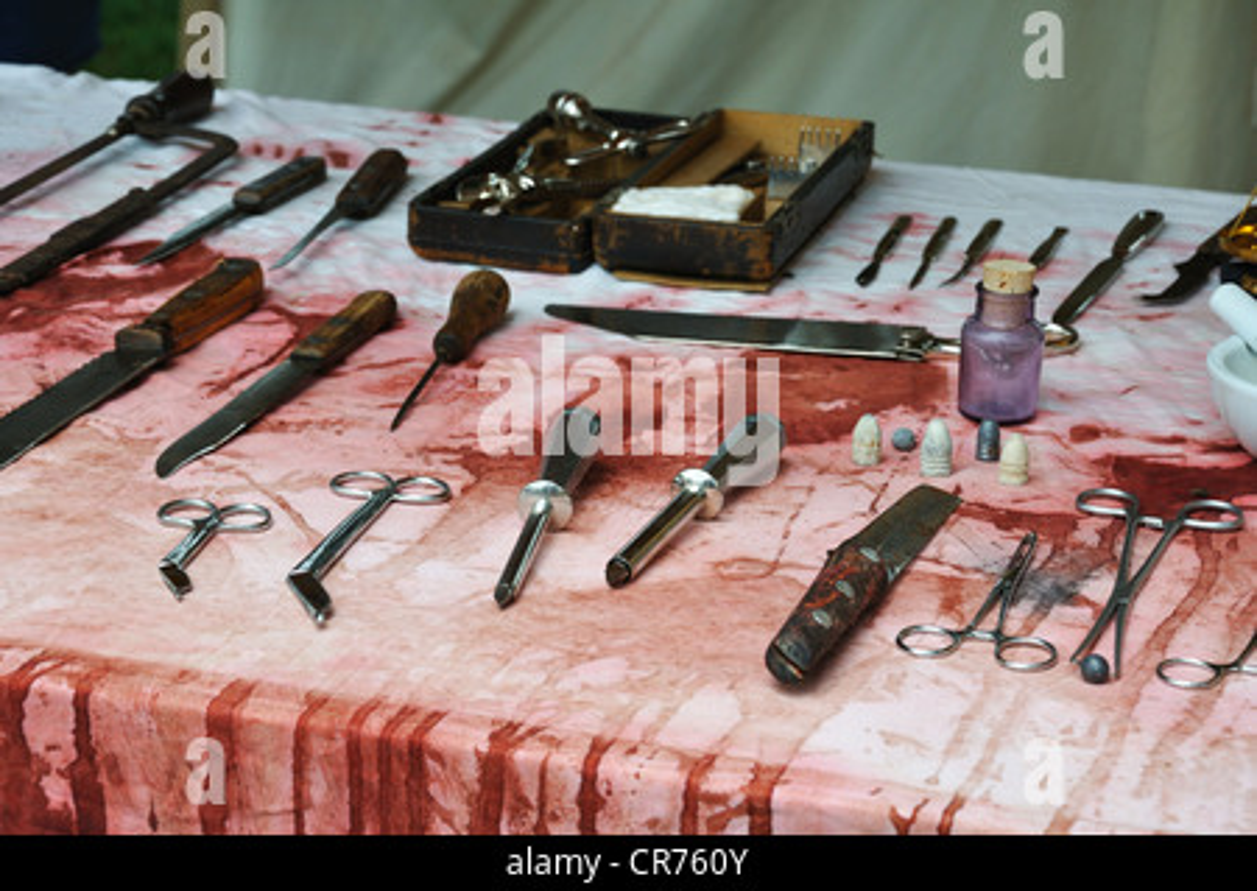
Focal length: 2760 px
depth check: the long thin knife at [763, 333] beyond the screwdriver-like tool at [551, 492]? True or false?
True.

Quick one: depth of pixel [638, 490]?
Roughly 1.44 meters.

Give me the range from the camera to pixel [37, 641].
Roughly 1.30 meters.

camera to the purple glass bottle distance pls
Roughly 1.50 meters.

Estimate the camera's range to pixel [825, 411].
Roughly 1.54 meters.

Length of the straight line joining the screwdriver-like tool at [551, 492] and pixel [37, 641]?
Roughly 0.26 meters.

